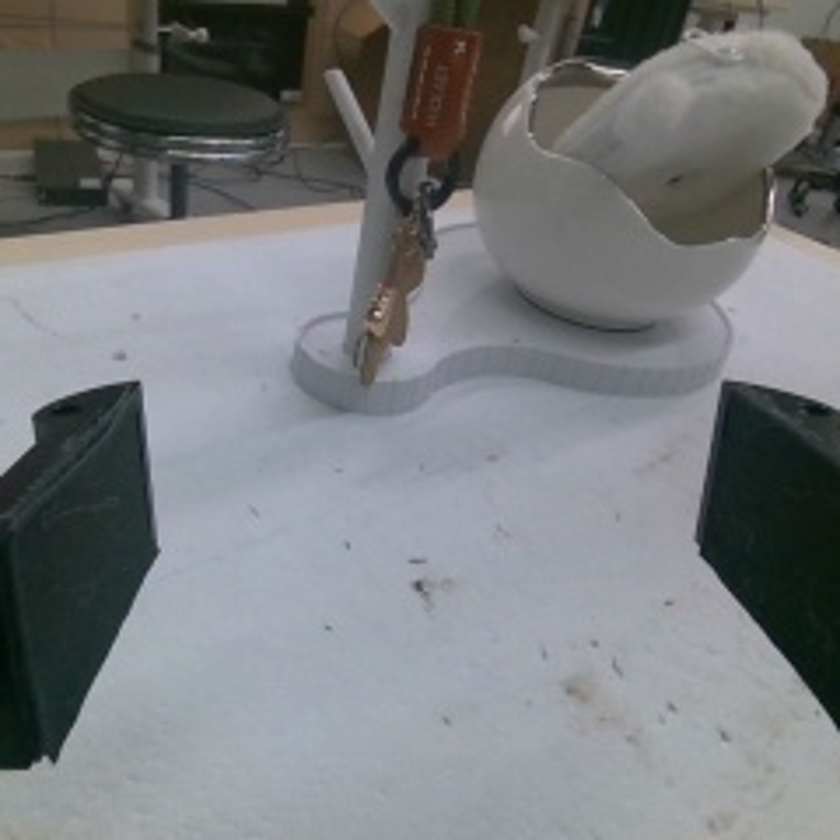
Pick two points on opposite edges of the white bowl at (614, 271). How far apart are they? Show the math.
Physical size ≈ 12.5 cm
Opposite edges: (494, 126), (723, 288)
Size in pixels = sqrt((723 - 494)^2 + (288 - 126)^2) = 281 px
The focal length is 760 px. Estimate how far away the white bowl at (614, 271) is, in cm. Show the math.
Depth = focal length * physical size / size in pixels = 760 * 12.5 / 281 = 33.8 cm
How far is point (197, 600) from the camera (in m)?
0.210
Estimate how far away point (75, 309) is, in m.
0.329
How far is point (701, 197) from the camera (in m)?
0.354
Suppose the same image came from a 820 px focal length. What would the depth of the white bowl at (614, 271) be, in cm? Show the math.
Depth = focal length * physical size / size in pixels = 820 * 12.5 / 281 = 36.5 cm
